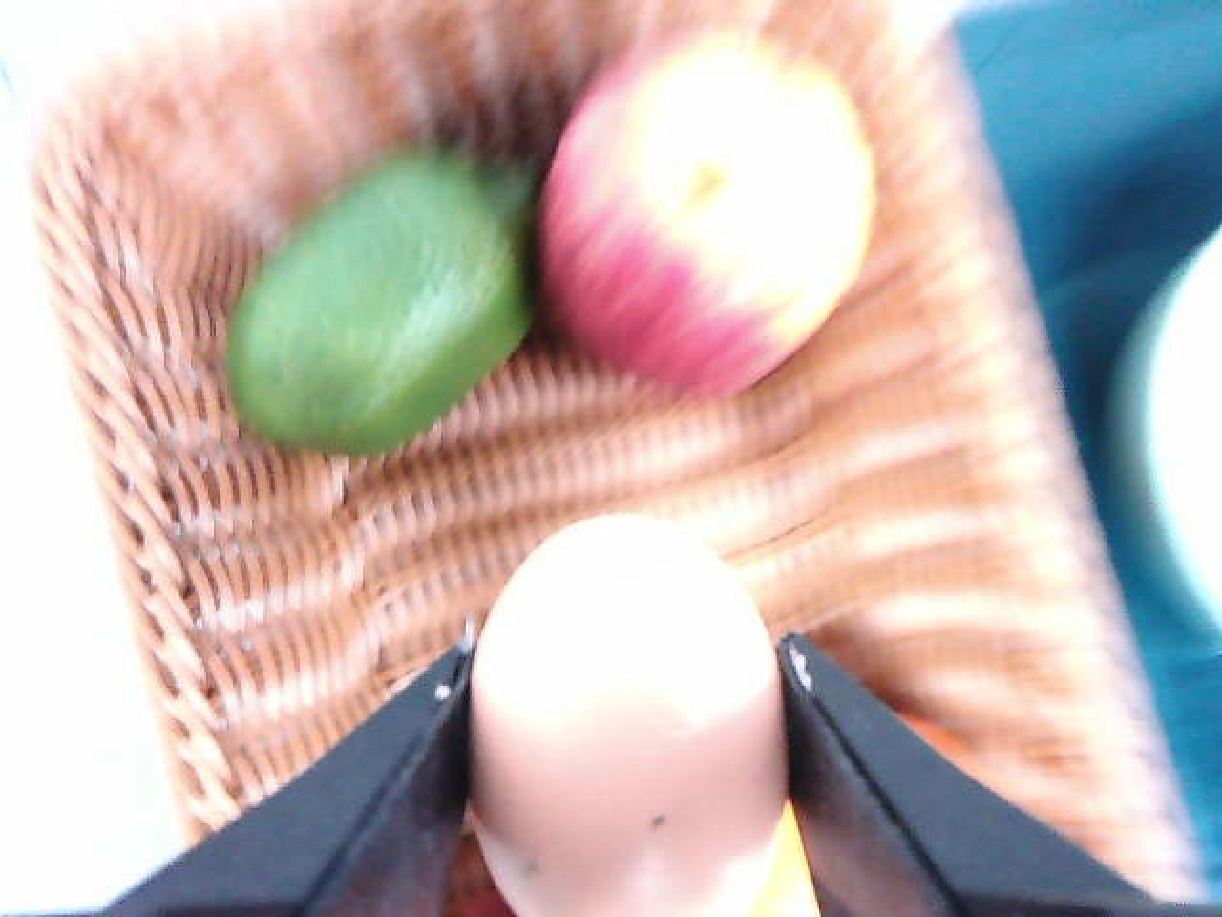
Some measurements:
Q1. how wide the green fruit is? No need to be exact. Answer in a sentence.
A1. The width across the green fruit works out to 5 centimetres.

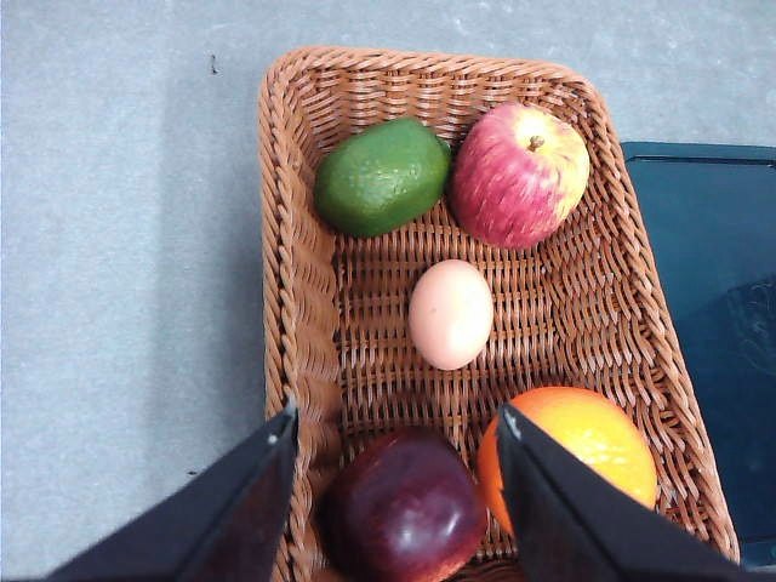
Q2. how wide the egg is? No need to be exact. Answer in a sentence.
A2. The width across the egg works out to 4 centimetres.

